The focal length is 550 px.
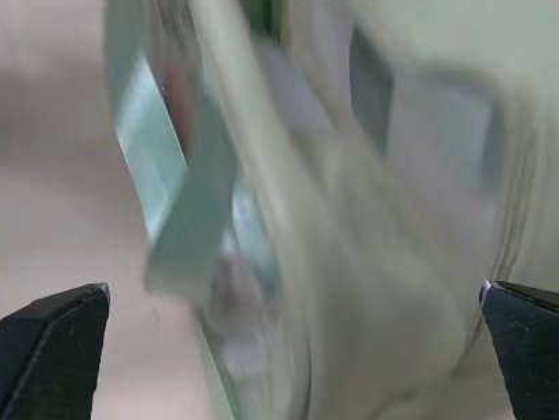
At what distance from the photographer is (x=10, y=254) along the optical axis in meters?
0.249

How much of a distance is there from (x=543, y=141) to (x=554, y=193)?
1.0 cm

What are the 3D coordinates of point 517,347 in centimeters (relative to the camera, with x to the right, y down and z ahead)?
(3.9, 2.3, 8.9)

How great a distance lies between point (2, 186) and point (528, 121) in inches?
10.13

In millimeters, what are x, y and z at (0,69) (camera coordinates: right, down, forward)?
(-174, -88, 331)

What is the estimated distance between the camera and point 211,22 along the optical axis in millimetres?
113

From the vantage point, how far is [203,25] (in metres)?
0.114

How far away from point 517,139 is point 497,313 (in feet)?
0.099

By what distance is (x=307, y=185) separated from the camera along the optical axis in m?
0.096

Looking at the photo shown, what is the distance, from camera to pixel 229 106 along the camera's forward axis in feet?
0.341

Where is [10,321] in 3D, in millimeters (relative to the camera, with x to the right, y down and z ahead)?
(-39, 16, 75)

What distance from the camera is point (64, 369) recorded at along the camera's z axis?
7.5 centimetres

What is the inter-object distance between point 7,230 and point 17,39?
161 millimetres

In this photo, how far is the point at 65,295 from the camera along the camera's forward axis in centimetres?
8.9

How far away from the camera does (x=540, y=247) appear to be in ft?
0.348

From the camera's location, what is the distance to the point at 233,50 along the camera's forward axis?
0.109m
